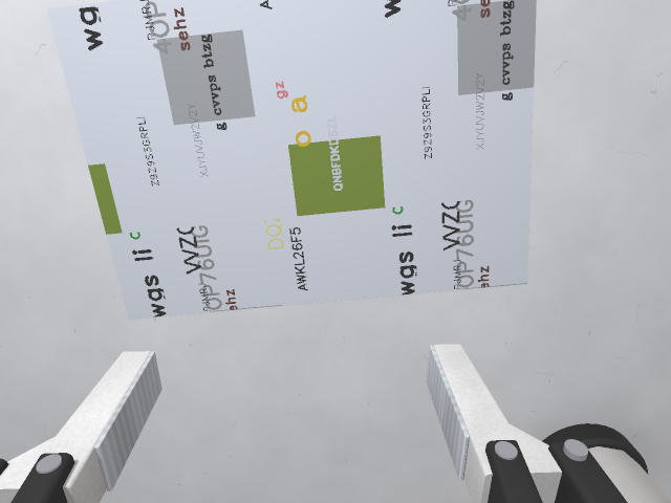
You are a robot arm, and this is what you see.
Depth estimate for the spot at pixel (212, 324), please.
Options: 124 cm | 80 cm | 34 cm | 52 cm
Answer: 34 cm
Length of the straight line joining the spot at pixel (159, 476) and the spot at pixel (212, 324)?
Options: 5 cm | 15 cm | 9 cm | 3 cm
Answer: 15 cm
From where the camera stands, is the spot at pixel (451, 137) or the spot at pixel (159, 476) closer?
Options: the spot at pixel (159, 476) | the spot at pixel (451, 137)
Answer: the spot at pixel (451, 137)
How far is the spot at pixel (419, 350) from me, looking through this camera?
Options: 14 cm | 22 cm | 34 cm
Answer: 34 cm
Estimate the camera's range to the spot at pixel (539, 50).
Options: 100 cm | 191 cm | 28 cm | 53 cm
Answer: 28 cm
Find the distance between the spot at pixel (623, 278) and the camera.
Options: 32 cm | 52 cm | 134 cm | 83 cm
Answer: 32 cm
